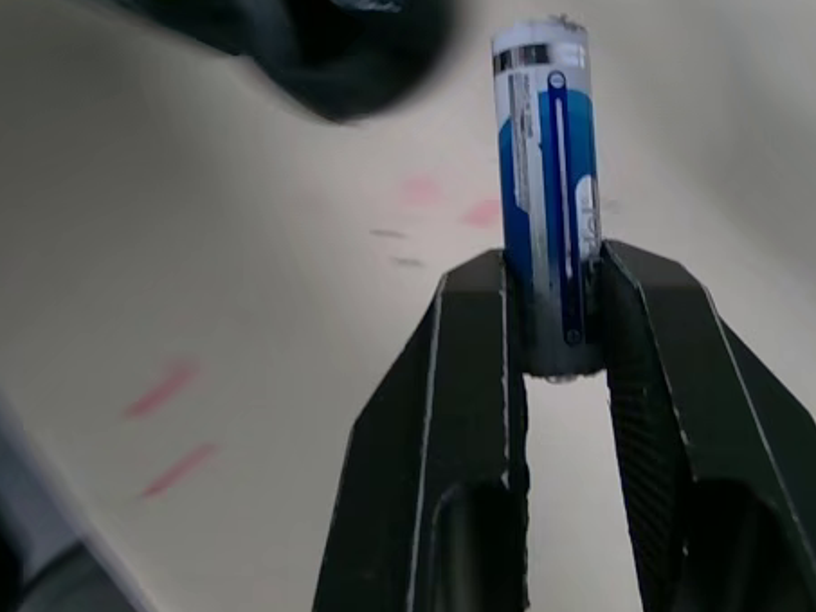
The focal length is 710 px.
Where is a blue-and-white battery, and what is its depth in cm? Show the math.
Position in the image: (550, 206)
Endpoints: (538, 21), (561, 377)
Size in pixels = √((561 - 538)² + (377 - 21)²) = 357 px
True size ≈ 4.6 cm
Depth = focal length · true size / size in pixels = 710 · 4.6 / 357 = 9.1 cm
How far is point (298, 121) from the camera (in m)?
0.199
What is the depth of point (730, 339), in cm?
7.3
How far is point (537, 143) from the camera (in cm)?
9.0
